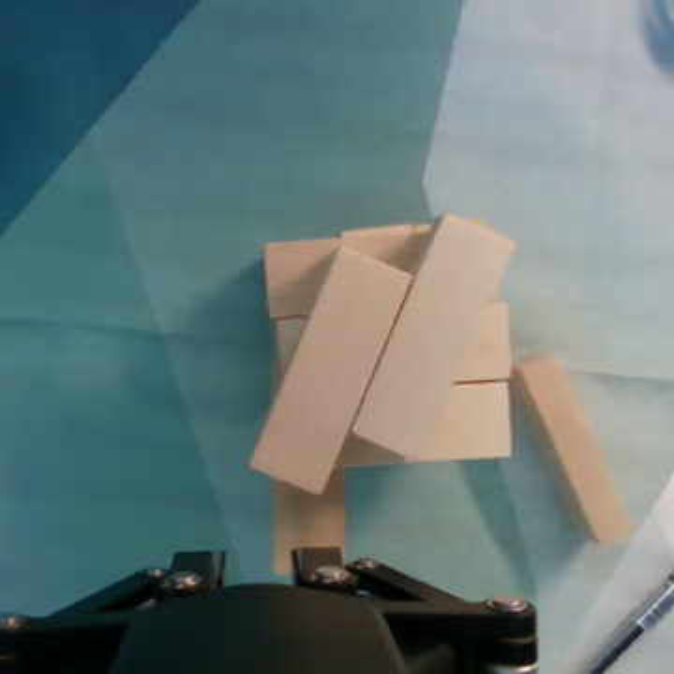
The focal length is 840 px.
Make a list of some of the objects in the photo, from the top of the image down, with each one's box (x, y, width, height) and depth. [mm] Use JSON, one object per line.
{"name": "wooden block", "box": [354, 217, 161, 242], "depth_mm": 262}
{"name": "wooden block", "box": [341, 225, 88, 48], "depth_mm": 279}
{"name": "wooden block", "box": [264, 238, 75, 82], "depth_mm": 277}
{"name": "wooden block", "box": [251, 249, 159, 245], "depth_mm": 264}
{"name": "wooden block", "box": [455, 303, 56, 79], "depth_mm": 278}
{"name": "wooden block", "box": [275, 318, 32, 49], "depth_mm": 277}
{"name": "wooden block", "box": [511, 358, 122, 187], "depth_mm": 329}
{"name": "wooden block", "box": [339, 382, 172, 86], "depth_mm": 279}
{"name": "wooden block", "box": [273, 470, 73, 103], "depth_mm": 296}

